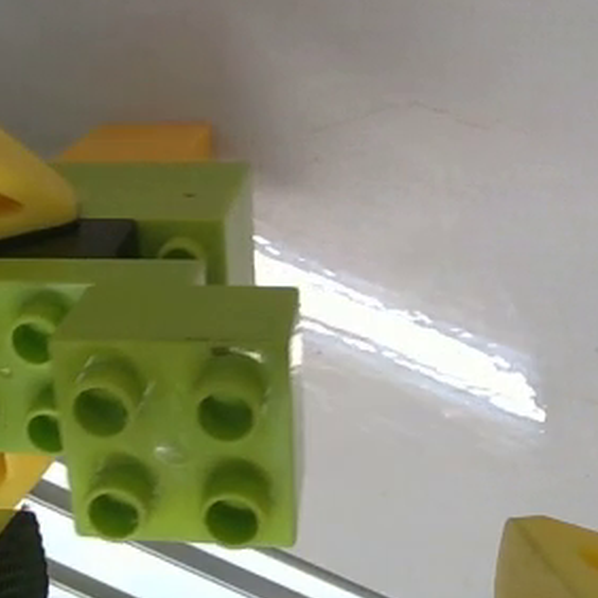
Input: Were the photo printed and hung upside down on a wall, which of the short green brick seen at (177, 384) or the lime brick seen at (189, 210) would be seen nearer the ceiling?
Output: The short green brick
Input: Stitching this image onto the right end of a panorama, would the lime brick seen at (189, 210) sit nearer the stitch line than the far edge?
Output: Yes
